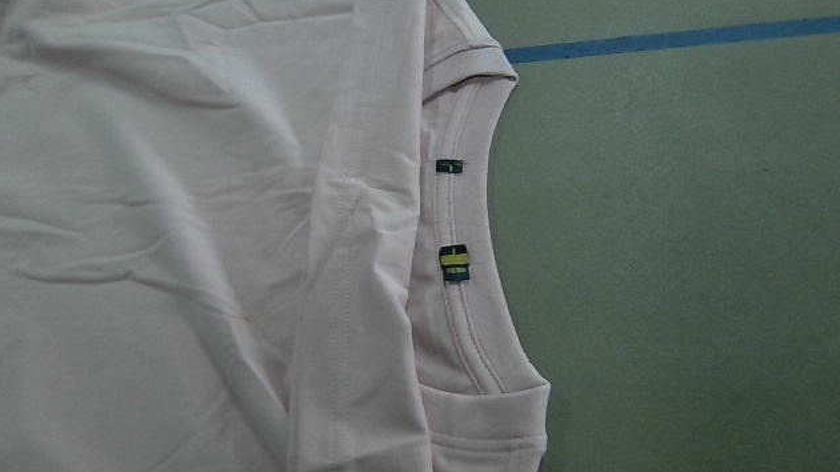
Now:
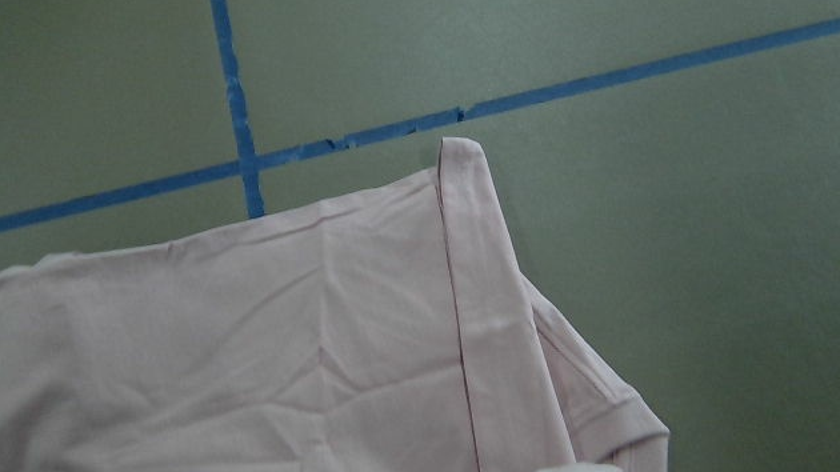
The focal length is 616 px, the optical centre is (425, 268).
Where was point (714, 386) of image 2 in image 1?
[690, 420]
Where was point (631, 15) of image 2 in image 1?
out of view
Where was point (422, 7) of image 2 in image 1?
out of view
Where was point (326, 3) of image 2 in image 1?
out of view
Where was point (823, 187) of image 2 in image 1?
out of view
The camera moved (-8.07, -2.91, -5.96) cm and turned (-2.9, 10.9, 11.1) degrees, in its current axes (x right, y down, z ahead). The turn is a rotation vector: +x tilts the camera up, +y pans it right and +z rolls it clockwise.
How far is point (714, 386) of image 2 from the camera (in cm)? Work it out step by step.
Same point in image 1: (690, 420)
Lens distortion: small
With the camera's turn undone = (690, 420) rotated by (2.9, -10.9, -11.1) degrees = (578, 340)
Disparity in x = 578 - 714 = -136 px
Pixels from centre = 578 - 425 = 153 px
Depth = (focal length * move right - pixels from centre * move ahead) / disparity = (616 * (-8.07) - 153 * (-5.96)) / (-136) = (-4971.12 - (-911.88)) / (-136) = -4059.24 / (-136) = 29.8 cm
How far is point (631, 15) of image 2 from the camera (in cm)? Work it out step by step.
Same point in image 1: out of view, so can't triangulate
Estimated depth ≈ 38.6 cm
